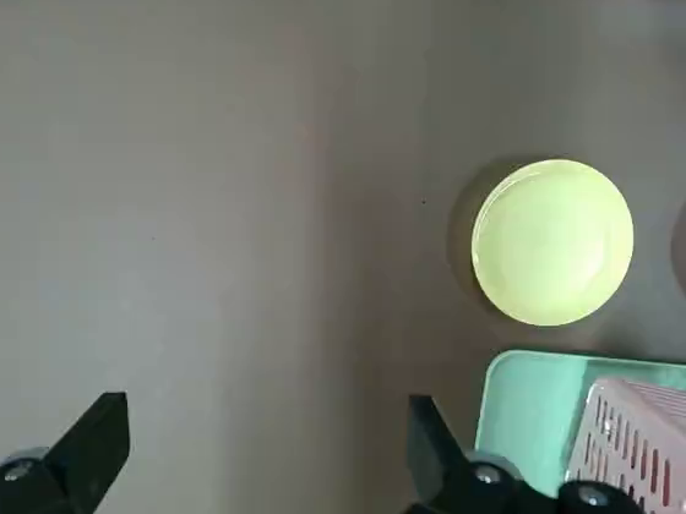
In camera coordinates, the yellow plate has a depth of 0.534 m.
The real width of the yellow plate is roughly 0.184 m.
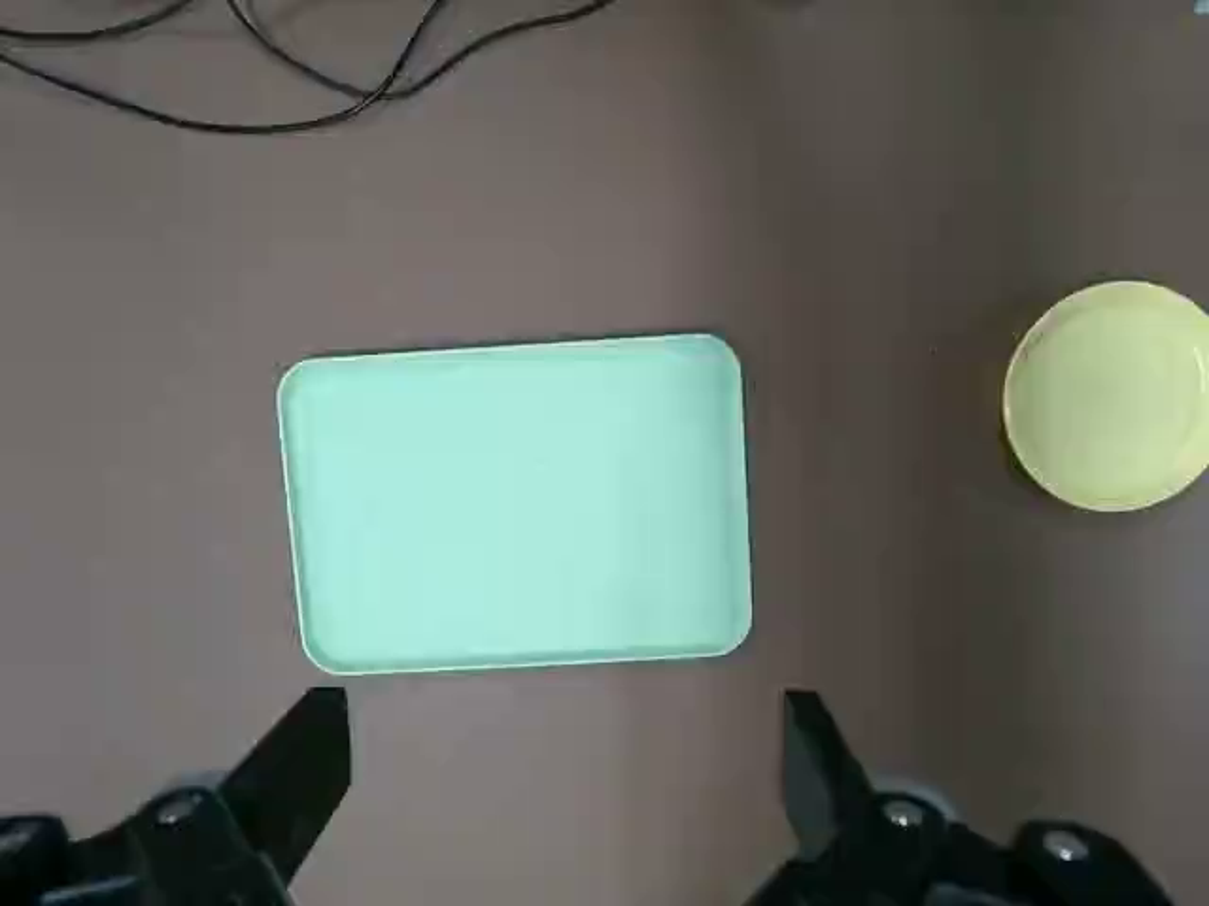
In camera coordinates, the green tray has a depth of 0.617 m.
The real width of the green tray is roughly 0.271 m.
